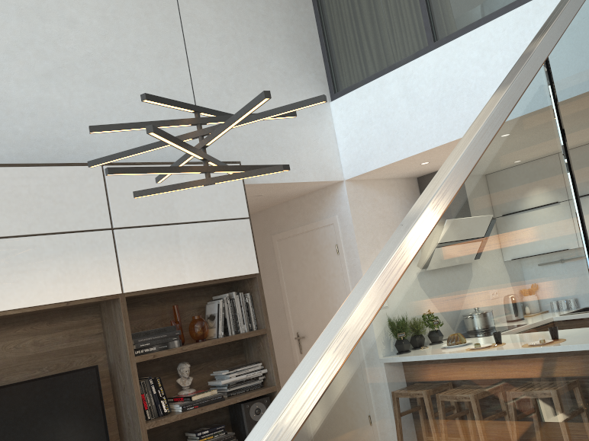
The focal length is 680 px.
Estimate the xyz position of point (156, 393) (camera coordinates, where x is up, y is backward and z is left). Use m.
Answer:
(-1.06, -4.15, 0.84)

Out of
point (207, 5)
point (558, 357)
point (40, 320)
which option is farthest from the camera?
point (207, 5)

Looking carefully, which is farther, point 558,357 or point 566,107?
point 566,107

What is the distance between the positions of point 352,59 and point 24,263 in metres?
3.22

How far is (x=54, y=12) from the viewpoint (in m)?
4.51

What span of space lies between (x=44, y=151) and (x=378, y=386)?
13.2ft

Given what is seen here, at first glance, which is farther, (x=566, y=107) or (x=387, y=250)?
(x=566, y=107)

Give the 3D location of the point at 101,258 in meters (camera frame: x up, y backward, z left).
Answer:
(-0.22, -4.00, 1.12)

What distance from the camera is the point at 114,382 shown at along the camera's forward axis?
418 centimetres

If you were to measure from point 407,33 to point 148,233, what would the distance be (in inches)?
101

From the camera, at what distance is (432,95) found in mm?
5049

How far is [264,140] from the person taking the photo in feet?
17.7

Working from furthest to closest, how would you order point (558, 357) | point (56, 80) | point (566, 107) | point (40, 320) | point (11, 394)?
1. point (56, 80)
2. point (40, 320)
3. point (11, 394)
4. point (566, 107)
5. point (558, 357)

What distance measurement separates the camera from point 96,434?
397 centimetres

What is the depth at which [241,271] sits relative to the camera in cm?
458

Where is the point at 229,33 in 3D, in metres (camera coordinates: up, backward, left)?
(1.47, -5.38, 0.51)

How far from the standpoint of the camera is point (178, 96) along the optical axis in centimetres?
497

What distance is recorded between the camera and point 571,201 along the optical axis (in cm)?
94

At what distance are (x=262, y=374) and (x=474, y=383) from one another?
13.1 feet

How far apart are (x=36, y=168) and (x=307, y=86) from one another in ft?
8.56

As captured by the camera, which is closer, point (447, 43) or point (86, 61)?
point (86, 61)

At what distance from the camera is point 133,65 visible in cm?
480

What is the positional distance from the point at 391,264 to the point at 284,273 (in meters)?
5.93
